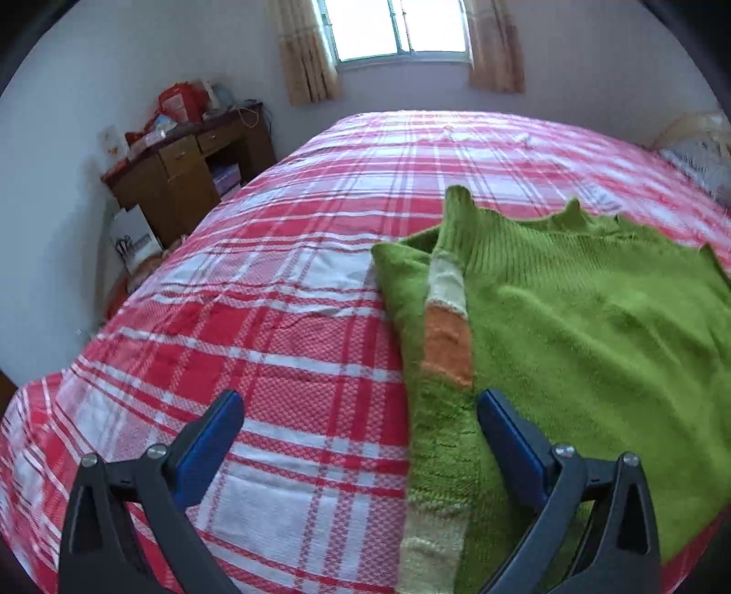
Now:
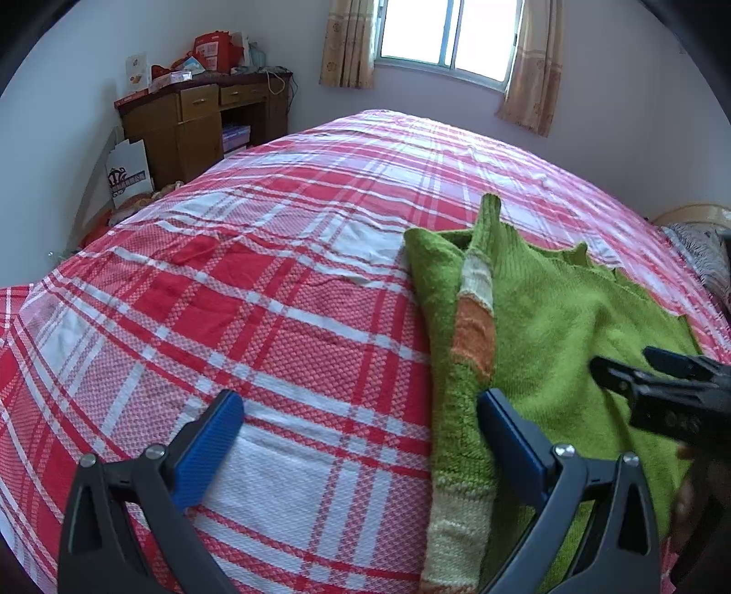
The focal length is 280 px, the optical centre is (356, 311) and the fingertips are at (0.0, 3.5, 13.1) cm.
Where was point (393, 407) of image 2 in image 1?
[368, 432]
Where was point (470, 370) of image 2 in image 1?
[444, 386]
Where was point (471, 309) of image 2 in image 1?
[440, 317]
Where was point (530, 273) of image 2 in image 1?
[514, 257]
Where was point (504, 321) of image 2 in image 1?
[479, 322]
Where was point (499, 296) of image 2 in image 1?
[474, 295]
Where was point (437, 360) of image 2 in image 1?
[410, 378]
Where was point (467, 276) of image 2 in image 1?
[434, 283]
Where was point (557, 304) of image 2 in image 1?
[549, 281]
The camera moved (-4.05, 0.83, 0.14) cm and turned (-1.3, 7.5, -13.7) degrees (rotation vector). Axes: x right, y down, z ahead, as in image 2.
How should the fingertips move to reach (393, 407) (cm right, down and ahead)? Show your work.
Same point in image 1: (368, 432)
Lens distortion: small
Corrected for the turn = (368, 432) rotated by (1.3, -7.5, 13.7) degrees = (303, 421)
Shift in x = 303 − 393 = -90 px
Pixels from centre = 303 − 356 = -53 px
Depth = (focal length × move right − pixels from centre × move ahead) ÷ shift = (280 × (-4.05) − (-53) × 0.14) ÷ (-90) = (-1134 − (-7.42)) ÷ (-90) = -1126.58 ÷ (-90) = 12.5 cm
Right of the camera ≈ 1.7 cm
Down from the camera ≈ 4.5 cm
Offset = (right, down, depth) − fingertips = (1.7, 4.5, 12.5) − (0.0, 3.5, 13.1) = (1.7, 1.0, -0.6) cm
If I closed now, would that point be between the fingertips? yes
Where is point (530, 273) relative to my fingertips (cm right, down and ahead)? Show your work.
Same point in image 1: (514, 257)
Lens distortion: too large to triangulate
Depth by eye ≈ 18.0 cm
Right of the camera ≈ 13.0 cm
Down from the camera ≈ -2.8 cm
Offset = (right, down, depth) − fingertips = (13.0, -2.8, 18.0) − (0.0, 3.5, 13.1) = (13.0, -6.3, 4.9) cm
If I closed now, would that point be between the fingertips? no
